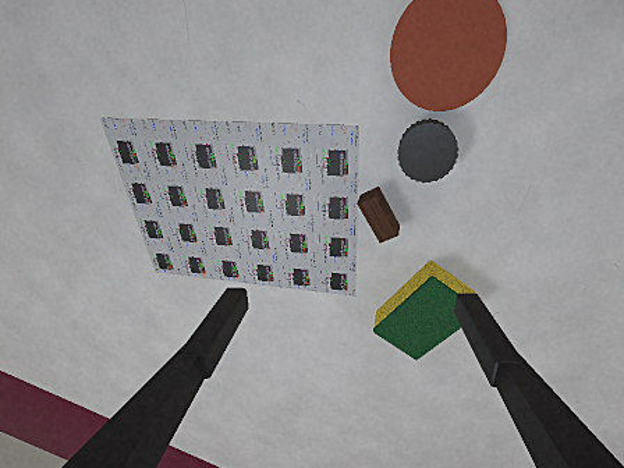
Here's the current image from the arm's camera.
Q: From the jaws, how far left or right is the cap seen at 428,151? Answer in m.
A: right by 0.07 metres
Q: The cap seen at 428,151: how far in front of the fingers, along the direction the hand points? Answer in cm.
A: 20 centimetres
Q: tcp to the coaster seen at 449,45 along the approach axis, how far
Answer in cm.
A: 21 centimetres
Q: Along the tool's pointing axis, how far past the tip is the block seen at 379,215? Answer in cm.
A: 21 centimetres
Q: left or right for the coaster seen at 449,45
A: right
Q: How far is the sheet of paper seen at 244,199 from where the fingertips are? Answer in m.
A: 0.29 metres
